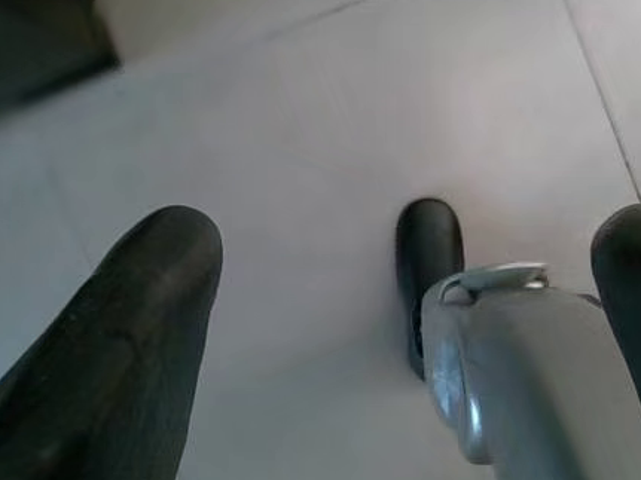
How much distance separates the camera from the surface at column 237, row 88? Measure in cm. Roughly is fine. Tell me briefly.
The distance between the lens and the surface at column 237, row 88 is 63 cm.
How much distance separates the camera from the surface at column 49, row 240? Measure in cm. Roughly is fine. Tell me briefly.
The distance between the lens and the surface at column 49, row 240 is 67 cm.
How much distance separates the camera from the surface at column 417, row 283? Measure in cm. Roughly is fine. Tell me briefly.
The distance between the lens and the surface at column 417, row 283 is 59 cm.
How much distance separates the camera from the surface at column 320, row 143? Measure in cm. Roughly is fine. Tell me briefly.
The distance between the lens and the surface at column 320, row 143 is 63 cm.
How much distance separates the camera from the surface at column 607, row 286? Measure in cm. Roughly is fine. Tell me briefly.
The distance between the lens and the surface at column 607, row 286 is 10 cm.
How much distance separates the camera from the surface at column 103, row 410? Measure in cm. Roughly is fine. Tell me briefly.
The distance between the lens and the surface at column 103, row 410 is 6 cm.
